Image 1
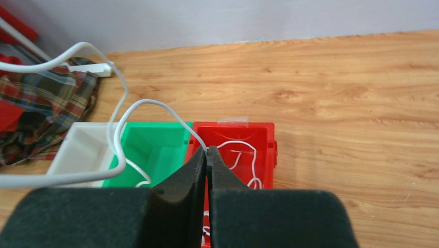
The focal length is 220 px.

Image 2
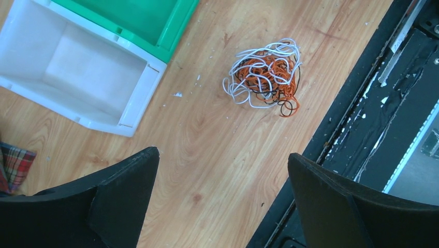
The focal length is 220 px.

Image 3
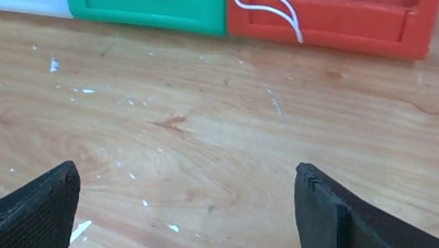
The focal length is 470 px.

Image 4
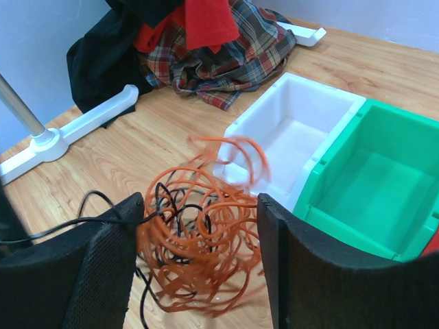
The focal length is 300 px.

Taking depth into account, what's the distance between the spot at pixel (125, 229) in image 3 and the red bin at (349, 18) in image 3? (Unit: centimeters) The straight-line distance between the spot at pixel (125, 229) in image 3 and the red bin at (349, 18) in image 3 is 18.8 cm.
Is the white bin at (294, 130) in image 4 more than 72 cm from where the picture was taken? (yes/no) No
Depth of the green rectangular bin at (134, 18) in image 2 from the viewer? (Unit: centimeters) Seen from the camera, the green rectangular bin at (134, 18) in image 2 lies at a depth of 34.3 cm.
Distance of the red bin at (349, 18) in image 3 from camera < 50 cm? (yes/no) Yes
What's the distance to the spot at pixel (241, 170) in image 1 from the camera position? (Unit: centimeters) The depth of the spot at pixel (241, 170) in image 1 is 35.8 cm.
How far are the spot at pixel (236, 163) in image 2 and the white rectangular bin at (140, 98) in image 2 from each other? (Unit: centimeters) From the spot at pixel (236, 163) in image 2 to the white rectangular bin at (140, 98) in image 2 it is 18.1 cm.
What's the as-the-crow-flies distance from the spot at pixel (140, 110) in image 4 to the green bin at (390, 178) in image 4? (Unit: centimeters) The estimated distance from the green bin at (390, 178) in image 4 to the spot at pixel (140, 110) in image 4 is 43.3 cm.
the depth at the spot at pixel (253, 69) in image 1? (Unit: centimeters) The z-distance from the camera to the spot at pixel (253, 69) in image 1 is 46.7 cm.
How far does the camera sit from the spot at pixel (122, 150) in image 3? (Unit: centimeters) The range from the camera to the spot at pixel (122, 150) in image 3 is 32.2 cm.
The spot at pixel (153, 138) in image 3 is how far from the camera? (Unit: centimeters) Relative to the camera, the spot at pixel (153, 138) in image 3 sits at a depth of 32.0 cm.
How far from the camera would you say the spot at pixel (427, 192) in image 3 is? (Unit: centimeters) The z-distance from the camera to the spot at pixel (427, 192) in image 3 is 26.6 cm.
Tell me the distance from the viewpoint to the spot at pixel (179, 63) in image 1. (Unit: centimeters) The spot at pixel (179, 63) in image 1 sits 53.9 cm from the camera.
